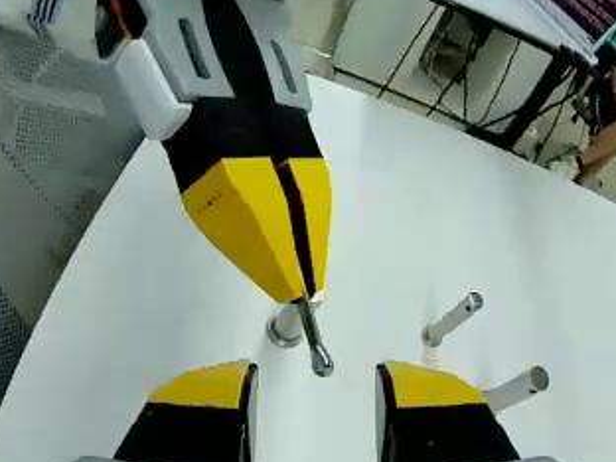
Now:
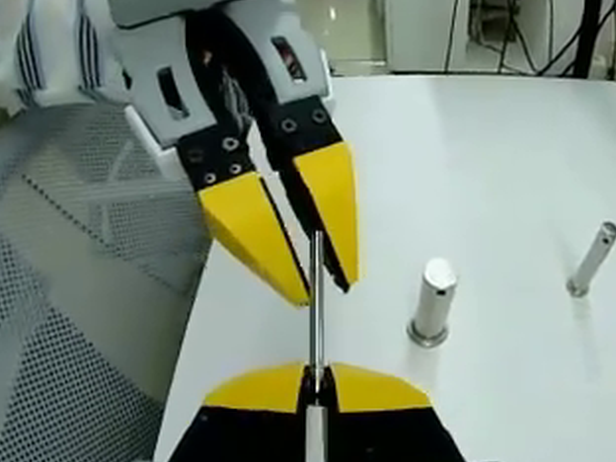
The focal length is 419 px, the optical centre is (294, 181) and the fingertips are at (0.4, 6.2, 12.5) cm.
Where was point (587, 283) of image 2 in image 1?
[441, 337]
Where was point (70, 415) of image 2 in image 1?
out of view
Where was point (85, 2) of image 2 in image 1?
out of view
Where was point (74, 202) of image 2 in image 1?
out of view
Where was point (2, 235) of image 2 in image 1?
out of view
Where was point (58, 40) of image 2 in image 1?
out of view
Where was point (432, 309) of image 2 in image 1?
[295, 317]
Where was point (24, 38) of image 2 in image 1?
out of view
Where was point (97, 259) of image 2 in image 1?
out of view
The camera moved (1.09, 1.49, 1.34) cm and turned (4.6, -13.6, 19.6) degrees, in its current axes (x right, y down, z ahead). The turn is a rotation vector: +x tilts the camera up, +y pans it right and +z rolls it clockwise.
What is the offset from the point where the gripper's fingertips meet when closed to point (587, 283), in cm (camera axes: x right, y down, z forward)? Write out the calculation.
Same point in image 1: (441, 337)
Lens distortion: too large to triangulate
Estimated depth ≈ 23.3 cm
Right of the camera ≈ 20.3 cm
Down from the camera ≈ 7.1 cm
Offset = (right, down, depth) − fingertips = (20.3, 7.1, 23.3) − (0.4, 6.2, 12.5) = (19.9, 0.9, 10.8) cm
If I closed now, would that point be between the fingertips? no
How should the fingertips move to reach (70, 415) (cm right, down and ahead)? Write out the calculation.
Same point in image 1: out of view, so can't triangulate
Estimated depth ≈ 20.6 cm
Right of the camera ≈ -14.2 cm
Down from the camera ≈ 14.8 cm
Offset = (right, down, depth) − fingertips = (-14.2, 14.8, 20.6) − (0.4, 6.2, 12.5) = (-14.6, 8.6, 8.1) cm
If I closed now, would that point be between the fingertips? no
